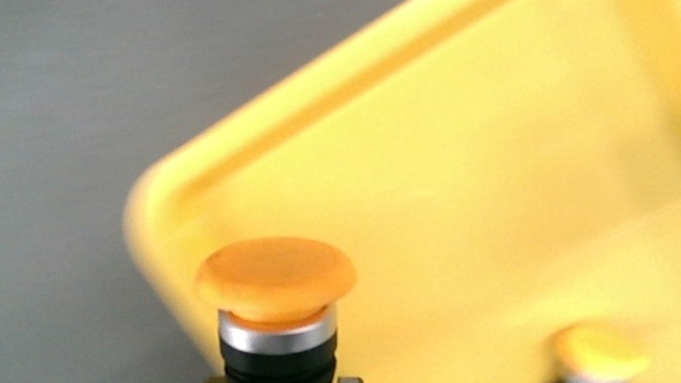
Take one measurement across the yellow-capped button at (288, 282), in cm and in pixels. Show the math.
Real size ~ 3.8 cm
Opposite edges: (195, 282), (355, 282)
Size in pixels = 355 - 195 = 160 px
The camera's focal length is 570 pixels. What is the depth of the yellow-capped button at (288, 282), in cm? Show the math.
Distance = focal length * real size / size in pixels = 570 * 3.8 / 160 = 13.5 cm
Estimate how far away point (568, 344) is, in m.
0.29
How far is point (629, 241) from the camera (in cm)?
28.1
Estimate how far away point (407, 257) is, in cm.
28.8
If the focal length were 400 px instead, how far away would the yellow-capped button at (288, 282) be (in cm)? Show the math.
Distance = focal length * real size / size in pixels = 400 * 3.8 / 160 = 9.5 cm
